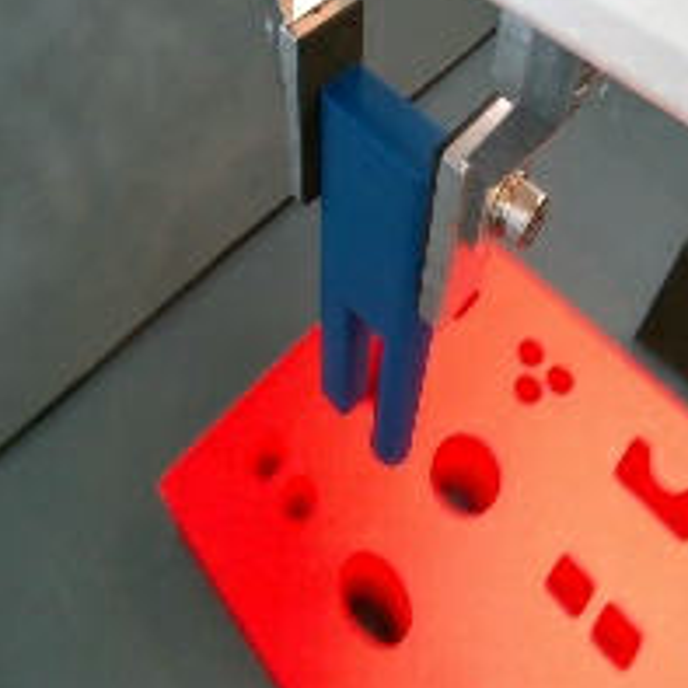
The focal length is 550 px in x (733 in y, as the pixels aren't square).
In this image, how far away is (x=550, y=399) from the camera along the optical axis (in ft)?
1.002

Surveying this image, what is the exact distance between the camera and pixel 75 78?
0.350 metres

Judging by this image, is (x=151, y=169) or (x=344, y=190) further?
(x=151, y=169)

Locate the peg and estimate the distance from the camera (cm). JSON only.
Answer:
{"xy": [375, 239], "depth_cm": 14.2}

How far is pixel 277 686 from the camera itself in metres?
0.266

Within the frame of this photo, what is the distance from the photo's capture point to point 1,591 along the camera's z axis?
302 mm

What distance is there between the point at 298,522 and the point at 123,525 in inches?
4.65

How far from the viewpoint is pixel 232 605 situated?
0.257 m

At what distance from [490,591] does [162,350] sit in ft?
0.799

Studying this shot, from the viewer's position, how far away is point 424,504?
0.906ft

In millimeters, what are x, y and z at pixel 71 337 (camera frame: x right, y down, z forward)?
(-178, -3, 355)

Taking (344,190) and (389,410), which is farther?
(389,410)

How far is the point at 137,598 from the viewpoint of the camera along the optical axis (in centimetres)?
30.1

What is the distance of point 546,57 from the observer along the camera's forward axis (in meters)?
0.102

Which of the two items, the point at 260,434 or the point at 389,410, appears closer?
the point at 389,410

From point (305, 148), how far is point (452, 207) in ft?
0.149

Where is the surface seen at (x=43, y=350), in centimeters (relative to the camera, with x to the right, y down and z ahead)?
(-19.1, 0.3, 34.7)

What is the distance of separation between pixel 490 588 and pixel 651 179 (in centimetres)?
34.6

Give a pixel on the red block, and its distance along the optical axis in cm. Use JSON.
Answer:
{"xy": [260, 525], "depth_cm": 27.0}
